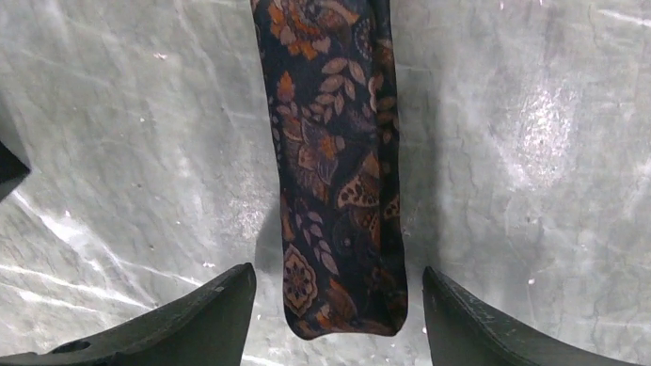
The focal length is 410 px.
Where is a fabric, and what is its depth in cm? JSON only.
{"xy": [326, 52], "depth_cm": 10.7}
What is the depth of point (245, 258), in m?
0.157
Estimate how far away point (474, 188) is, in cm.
13.6
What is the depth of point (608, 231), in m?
0.138
